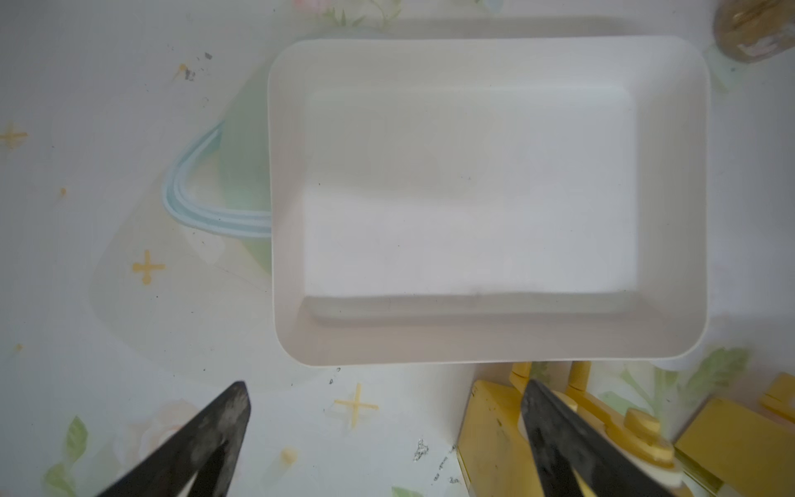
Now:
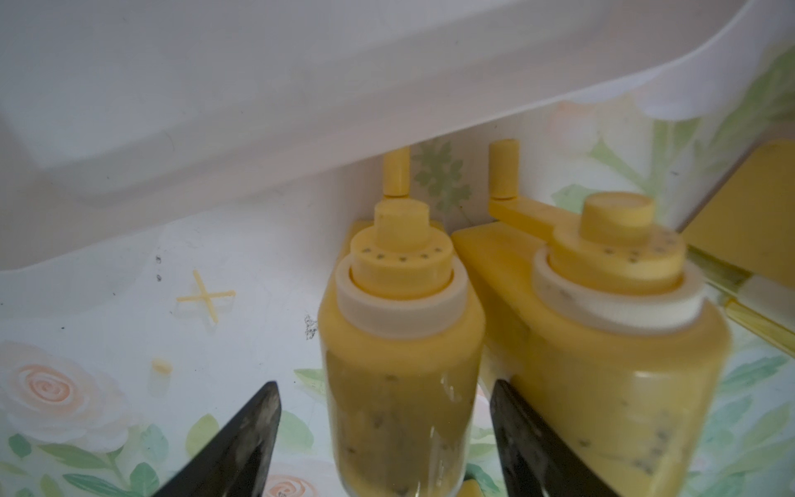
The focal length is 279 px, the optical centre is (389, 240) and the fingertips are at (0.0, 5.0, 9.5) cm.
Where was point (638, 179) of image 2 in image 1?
[647, 398]
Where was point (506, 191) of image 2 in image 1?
[580, 386]
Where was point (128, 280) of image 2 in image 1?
[308, 377]
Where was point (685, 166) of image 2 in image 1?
[673, 398]
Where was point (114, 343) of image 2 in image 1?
[263, 424]
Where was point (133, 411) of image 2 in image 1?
[233, 496]
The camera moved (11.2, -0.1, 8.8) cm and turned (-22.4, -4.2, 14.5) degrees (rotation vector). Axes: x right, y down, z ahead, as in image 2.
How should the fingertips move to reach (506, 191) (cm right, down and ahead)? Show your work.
Match in image 1: (580, 386)
Lens distortion: small
Without the rotation = (580, 386) rotated by (22.4, 4.2, -14.5) degrees = (610, 220)
Disparity in x = 610 - 506 = 104 px
Pixels from centre = 610 - 389 = 221 px
Depth = (focal length · move right - pixels from centre · move ahead) / disparity = (279 · 11.2 - 221 · 8.8) / 104 = (3124.8 - 1944.8) / 104 = 1180 / 104 = 11.3 cm
Right of the camera = (x - centre x) · depth / focal length = (506 - 389) · 11.3 / 279 = 4.7 cm
Down from the camera = (y - centre y) · depth / focal length = (191 - 240) · 11.3 / 279 = -2.0 cm
Offset = (right, down, depth) - fingertips = (4.7, -2.0, 11.3) - (0.0, 5.0, 9.5) = (4.7, -7.0, 1.8) cm
Between the fingers? no
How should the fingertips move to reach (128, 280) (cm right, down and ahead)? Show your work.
Match in image 1: (308, 377)
Lens distortion: small
Without the rotation = (308, 377) rotated by (22.4, 4.2, -14.5) degrees = (357, 269)
Disparity in x = 357 - 128 = 229 px
Pixels from centre = 357 - 389 = -32 px
Depth = (focal length · move right - pixels from centre · move ahead) / disparity = (279 · 11.2 - (-32) · 8.8) / 229 = (3124.8 - (-281.6)) / 229 = 3406.4 / 229 = 14.9 cm
Right of the camera = (x - centre x) · depth / focal length = (128 - 389) · 14.9 / 279 = -13.9 cm
Down from the camera = (y - centre y) · depth / focal length = (280 - 240) · 14.9 / 279 = 2.1 cm
Offset = (right, down, depth) - fingertips = (-13.9, 2.1, 14.9) - (0.0, 5.0, 9.5) = (-13.9, -2.9, 5.4) cm
Between the fingers? no
